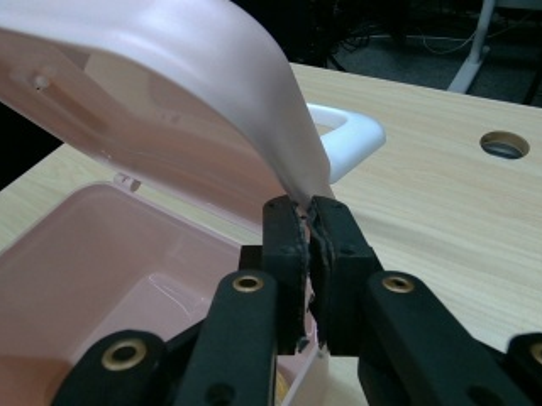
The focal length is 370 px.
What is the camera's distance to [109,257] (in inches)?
12.69

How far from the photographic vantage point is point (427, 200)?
1.252 ft

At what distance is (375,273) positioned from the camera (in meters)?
0.075

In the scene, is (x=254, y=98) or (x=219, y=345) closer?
(x=219, y=345)

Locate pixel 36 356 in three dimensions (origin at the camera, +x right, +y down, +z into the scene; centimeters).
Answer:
(-18.8, 12.3, 29.2)

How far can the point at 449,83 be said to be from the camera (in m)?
1.516

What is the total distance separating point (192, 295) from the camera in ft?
1.127

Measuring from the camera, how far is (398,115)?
1.568 feet

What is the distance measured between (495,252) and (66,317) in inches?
14.89

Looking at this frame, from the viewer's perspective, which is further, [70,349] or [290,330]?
[70,349]

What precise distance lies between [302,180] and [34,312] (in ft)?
0.900

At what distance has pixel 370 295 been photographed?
0.069 metres

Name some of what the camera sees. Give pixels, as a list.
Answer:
- white handle [348, 134]

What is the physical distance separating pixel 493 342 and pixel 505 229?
11.6 cm

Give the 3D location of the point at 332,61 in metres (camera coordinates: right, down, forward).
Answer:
(0.295, -0.674, 1.749)

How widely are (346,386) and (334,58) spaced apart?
5.770 ft

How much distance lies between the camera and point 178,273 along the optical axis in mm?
346

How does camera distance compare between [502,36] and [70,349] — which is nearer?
[70,349]
